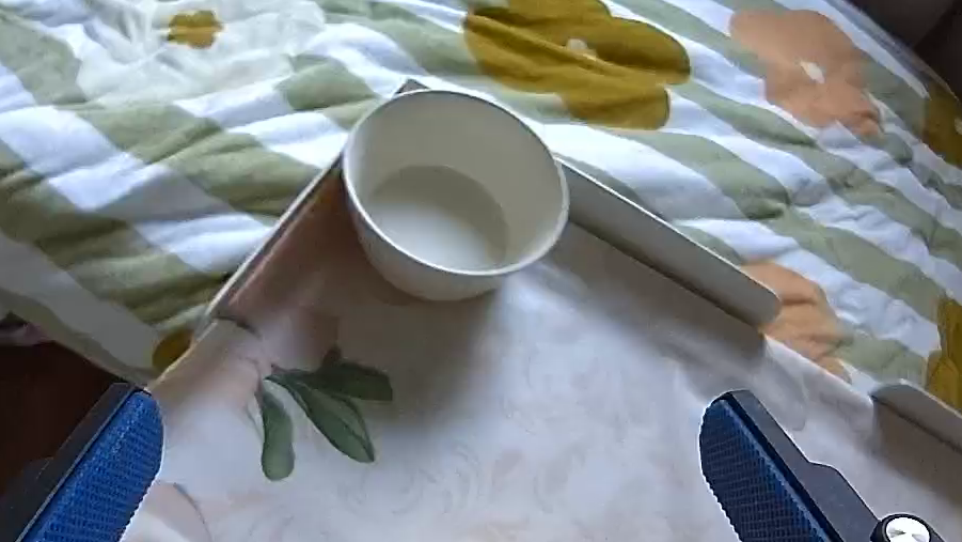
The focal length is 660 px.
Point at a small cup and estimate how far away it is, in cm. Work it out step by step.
Pixel: (460, 197)
Edges: (390, 98), (505, 276)
Size in pixels = sqrt((505 - 390)^2 + (276 - 98)^2) = 212 px
True size: about 11.2 cm
Distance from the camera = focal length * true size / size in pixels = 660 * 11.2 / 212 = 34.9 cm
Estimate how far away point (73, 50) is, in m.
0.607
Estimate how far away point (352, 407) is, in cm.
29.5
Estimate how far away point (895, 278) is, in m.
0.689
